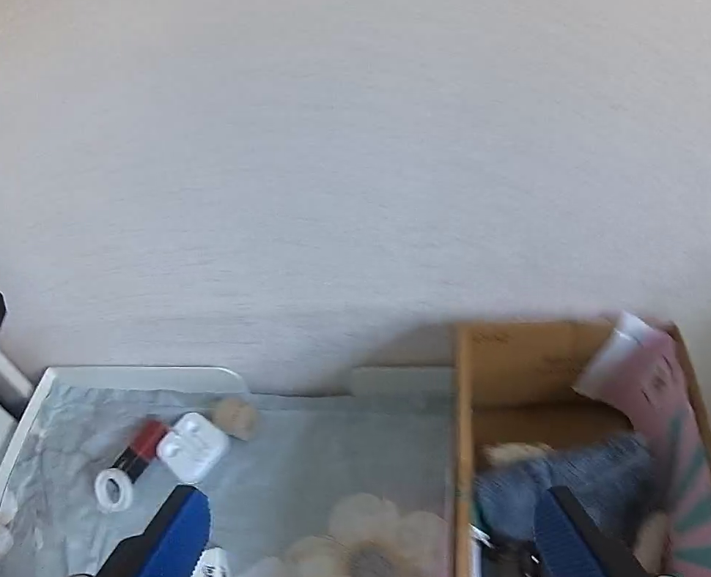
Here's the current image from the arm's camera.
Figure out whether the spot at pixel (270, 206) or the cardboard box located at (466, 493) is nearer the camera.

The cardboard box located at (466, 493)

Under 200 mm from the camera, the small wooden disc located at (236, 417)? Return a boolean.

False

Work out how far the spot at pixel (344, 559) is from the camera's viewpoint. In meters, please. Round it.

0.26 m

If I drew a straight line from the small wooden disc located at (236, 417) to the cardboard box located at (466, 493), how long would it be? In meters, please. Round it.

0.22 m

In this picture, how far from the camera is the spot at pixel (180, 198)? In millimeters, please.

262 mm

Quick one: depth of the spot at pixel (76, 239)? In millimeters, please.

297 mm

